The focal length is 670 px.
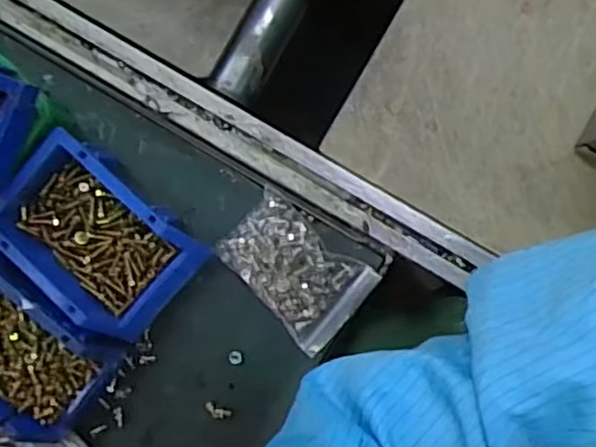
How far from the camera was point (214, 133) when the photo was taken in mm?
607

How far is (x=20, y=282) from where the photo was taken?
53.2 centimetres

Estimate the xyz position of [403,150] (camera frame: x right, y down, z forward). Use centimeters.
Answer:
(9.3, -6.5, 58.5)

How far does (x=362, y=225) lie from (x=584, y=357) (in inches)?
13.84

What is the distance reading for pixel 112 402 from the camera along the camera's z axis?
0.60 meters

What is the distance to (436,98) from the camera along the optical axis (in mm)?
581

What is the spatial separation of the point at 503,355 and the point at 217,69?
1.403ft

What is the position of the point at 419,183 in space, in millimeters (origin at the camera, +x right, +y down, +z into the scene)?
(107, -35, 586)

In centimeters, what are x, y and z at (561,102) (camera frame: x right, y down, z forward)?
(22.7, -10.4, 57.0)

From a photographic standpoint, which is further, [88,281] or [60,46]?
[60,46]

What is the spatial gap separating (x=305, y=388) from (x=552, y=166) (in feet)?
1.22

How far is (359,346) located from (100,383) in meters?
0.23

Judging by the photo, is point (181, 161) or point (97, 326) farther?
point (181, 161)

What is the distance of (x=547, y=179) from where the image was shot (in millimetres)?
573

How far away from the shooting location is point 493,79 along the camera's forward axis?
0.57 m

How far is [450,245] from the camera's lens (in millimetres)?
589

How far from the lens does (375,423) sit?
10.65 inches

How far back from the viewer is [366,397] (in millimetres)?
280

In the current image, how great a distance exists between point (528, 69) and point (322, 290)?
25.9 cm

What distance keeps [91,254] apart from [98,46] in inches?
7.84
